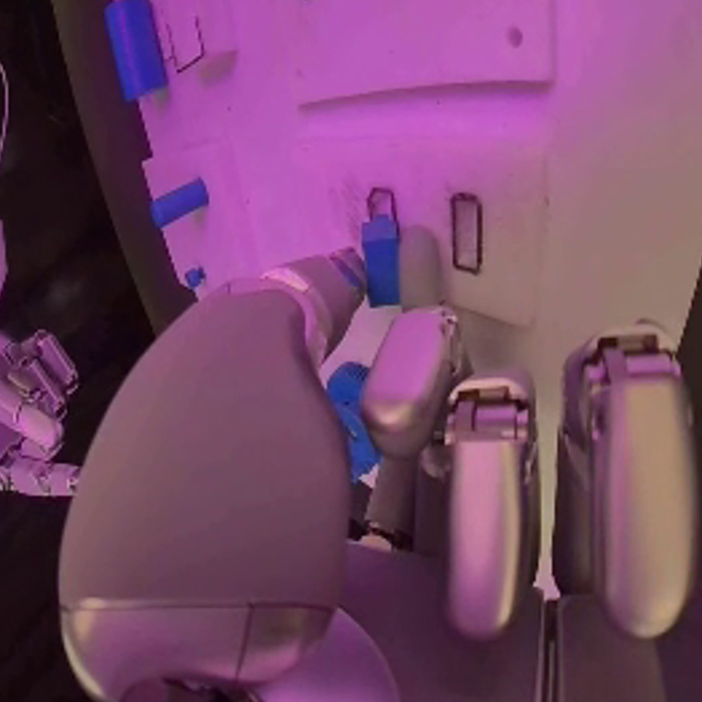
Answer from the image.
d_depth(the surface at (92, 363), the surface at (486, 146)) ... 850 mm
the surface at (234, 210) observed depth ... 216 mm
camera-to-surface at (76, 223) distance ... 832 mm
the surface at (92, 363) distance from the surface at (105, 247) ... 285 mm
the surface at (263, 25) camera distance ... 139 mm
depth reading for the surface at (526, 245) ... 110 mm
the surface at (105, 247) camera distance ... 920 mm
